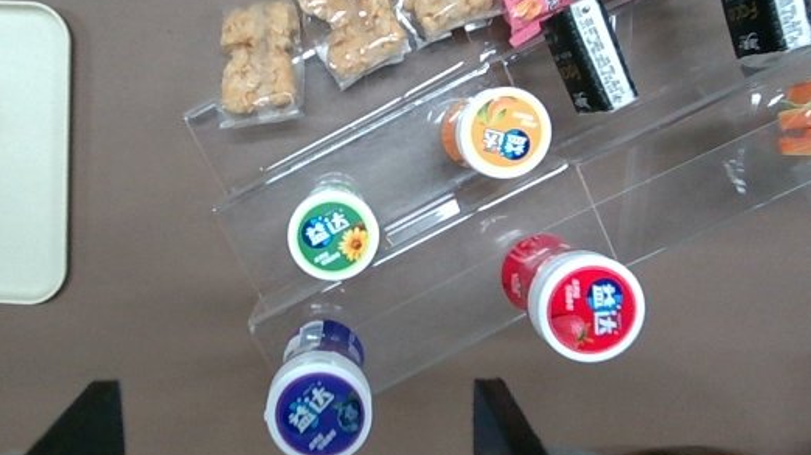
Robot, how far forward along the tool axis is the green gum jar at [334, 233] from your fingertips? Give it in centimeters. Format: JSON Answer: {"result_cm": 20.6}
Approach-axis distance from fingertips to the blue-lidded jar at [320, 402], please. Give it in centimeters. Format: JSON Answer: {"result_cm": 13.8}
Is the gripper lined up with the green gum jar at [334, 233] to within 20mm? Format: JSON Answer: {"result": true}
